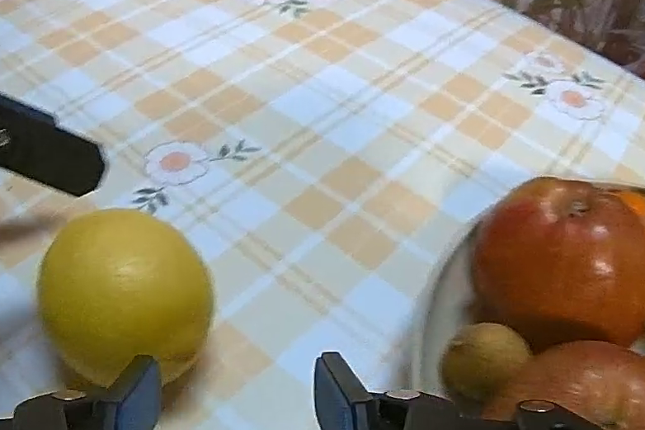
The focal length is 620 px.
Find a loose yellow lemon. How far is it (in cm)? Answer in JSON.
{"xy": [125, 295], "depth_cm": 17.0}
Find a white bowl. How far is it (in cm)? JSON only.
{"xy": [430, 307], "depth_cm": 19.5}
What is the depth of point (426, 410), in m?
0.09
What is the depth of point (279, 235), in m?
0.25
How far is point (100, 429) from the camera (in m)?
0.09
